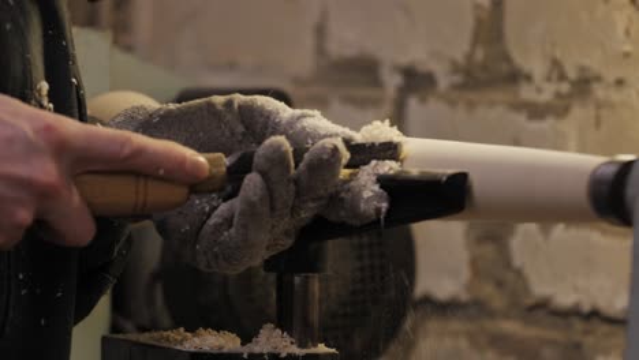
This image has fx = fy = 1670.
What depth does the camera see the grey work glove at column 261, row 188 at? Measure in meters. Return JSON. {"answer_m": 1.08}
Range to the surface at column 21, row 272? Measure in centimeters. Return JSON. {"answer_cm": 115}
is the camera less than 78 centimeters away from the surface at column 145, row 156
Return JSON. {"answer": false}
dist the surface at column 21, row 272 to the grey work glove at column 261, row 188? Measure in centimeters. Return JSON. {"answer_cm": 19}
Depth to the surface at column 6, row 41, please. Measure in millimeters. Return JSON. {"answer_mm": 1143}
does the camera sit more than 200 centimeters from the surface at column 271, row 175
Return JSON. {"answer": false}
